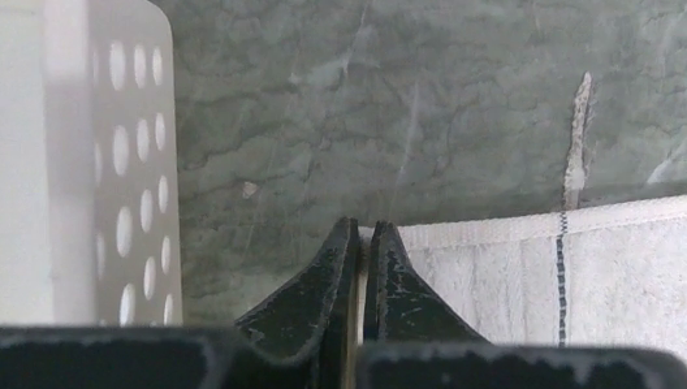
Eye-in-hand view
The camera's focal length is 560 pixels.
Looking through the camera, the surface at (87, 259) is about 8.1 centimeters away.
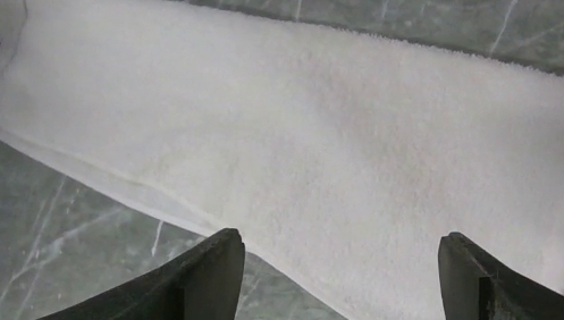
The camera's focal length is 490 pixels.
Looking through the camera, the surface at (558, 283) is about 21.9 centimeters away.
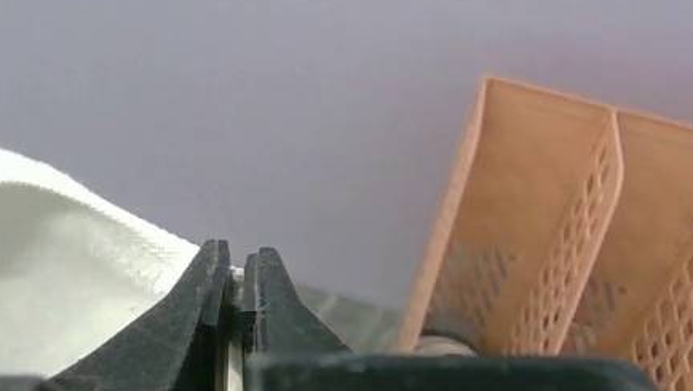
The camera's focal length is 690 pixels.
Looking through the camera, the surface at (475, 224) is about 51.0 centimeters away.
